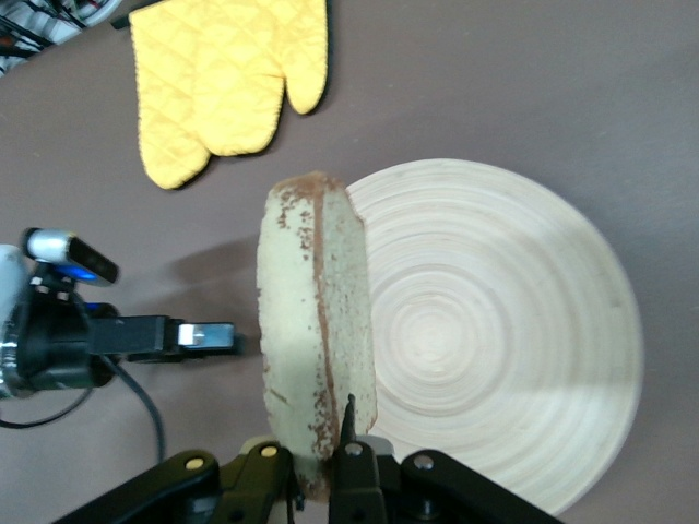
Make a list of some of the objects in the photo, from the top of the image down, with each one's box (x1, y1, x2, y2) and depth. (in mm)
1. yellow oven mitt: [130, 0, 328, 189]; 464 mm
2. round white plate: [350, 159, 643, 513]; 352 mm

